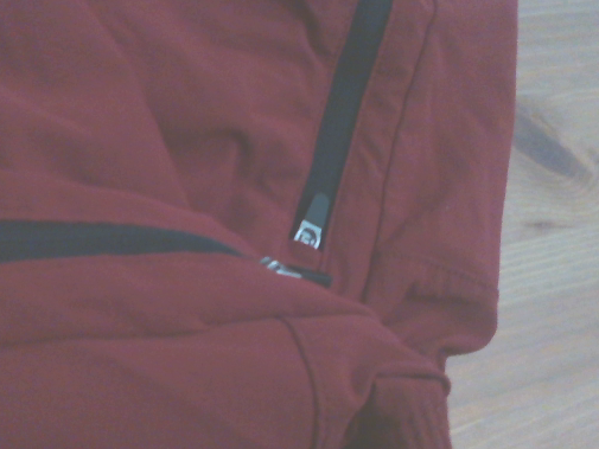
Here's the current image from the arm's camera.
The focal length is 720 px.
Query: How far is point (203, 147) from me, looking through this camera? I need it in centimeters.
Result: 18.9
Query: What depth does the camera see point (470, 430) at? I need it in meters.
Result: 0.210
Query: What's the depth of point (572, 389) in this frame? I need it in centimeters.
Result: 22.8
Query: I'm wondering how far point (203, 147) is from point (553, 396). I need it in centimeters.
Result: 13.1
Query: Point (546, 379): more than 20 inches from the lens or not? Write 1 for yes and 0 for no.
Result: 0
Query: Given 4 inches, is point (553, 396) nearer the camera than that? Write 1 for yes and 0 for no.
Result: 0
